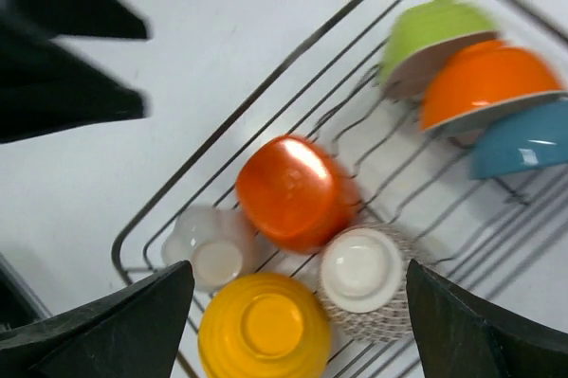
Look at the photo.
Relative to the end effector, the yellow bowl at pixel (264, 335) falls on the left.
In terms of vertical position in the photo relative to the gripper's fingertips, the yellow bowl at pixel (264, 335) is further down.
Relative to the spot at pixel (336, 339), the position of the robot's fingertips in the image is higher.
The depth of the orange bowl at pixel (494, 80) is 26.7 centimetres.
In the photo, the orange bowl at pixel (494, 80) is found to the right of the gripper.
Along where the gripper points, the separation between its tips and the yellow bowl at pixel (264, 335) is 4.7 centimetres.
